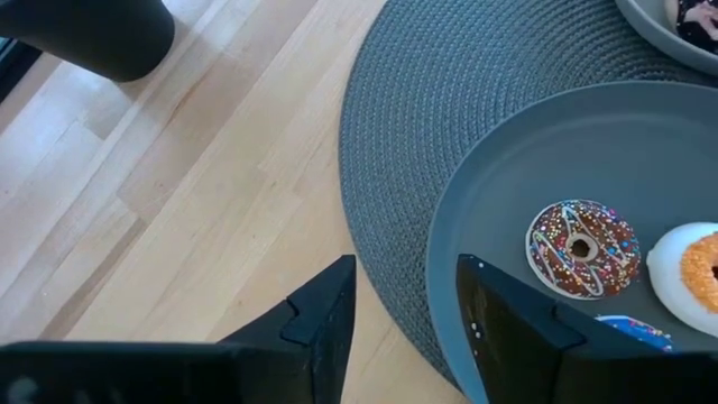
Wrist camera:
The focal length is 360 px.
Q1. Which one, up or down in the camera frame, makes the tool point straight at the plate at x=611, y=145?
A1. Move the hand up.

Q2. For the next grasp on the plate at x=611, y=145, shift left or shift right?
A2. Right, I think.

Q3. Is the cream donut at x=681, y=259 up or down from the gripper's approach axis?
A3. The gripper should go down.

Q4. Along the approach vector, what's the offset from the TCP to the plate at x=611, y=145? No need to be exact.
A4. Roughly 97 mm.

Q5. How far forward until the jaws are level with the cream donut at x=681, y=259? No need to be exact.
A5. Roughly 44 mm.

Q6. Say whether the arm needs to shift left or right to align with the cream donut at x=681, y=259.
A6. Right, that's it.

